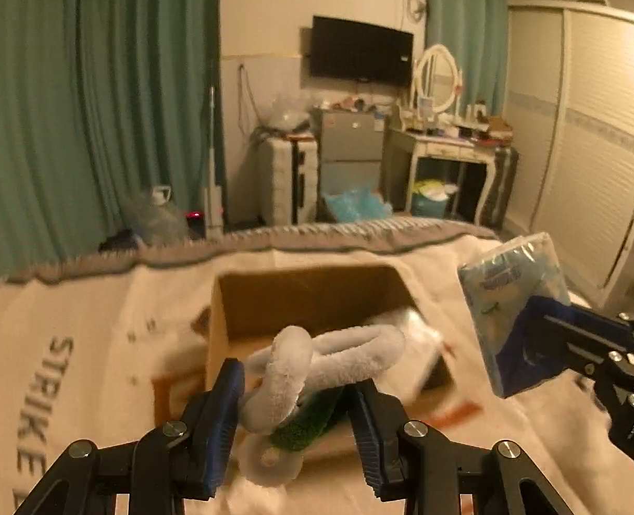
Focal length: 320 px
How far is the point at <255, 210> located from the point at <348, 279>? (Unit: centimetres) ~189.4 cm.
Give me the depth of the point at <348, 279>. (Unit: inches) ~15.1 in.
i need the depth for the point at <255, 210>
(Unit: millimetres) ~2187 mm.
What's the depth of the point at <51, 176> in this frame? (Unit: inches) ~44.9 in.
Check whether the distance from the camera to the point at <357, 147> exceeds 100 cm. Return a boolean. True
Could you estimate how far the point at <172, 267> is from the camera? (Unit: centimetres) ~51.3 cm.
